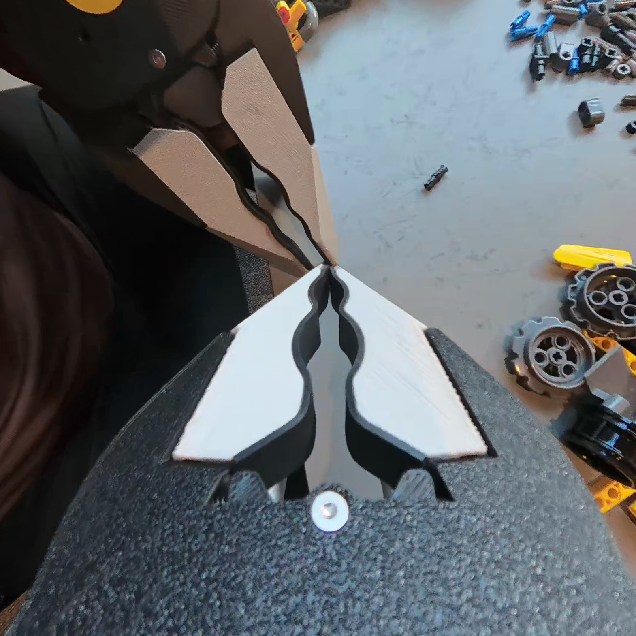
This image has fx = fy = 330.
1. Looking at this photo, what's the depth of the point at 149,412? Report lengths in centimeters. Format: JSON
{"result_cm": 7.5}
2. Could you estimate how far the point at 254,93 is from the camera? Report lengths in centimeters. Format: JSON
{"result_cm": 12.8}
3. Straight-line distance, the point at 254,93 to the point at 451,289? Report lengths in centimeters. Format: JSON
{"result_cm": 13.3}
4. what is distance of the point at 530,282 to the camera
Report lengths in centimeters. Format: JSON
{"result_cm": 17.3}
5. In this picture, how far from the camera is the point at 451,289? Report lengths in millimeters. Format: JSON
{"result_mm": 177}
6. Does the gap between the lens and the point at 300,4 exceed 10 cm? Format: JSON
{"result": true}
